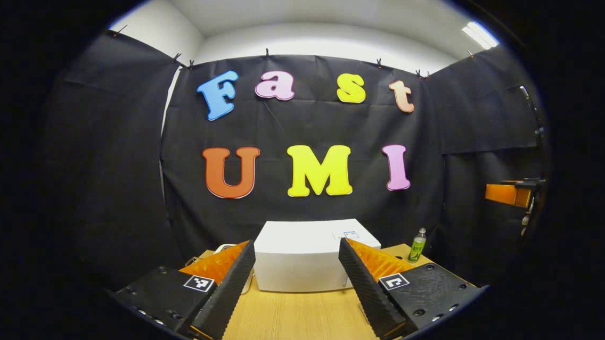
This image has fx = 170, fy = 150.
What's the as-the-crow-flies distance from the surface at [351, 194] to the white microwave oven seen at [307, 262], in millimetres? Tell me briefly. Just about 544 mm.
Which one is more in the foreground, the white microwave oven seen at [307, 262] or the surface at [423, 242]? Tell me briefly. That would be the white microwave oven seen at [307, 262].
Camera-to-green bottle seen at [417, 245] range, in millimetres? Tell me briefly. It's roughly 524 mm from the lens.
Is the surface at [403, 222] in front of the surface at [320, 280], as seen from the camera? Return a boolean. False
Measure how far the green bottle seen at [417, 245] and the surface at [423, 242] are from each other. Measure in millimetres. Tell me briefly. Roughly 31 mm.
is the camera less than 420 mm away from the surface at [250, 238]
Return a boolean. False
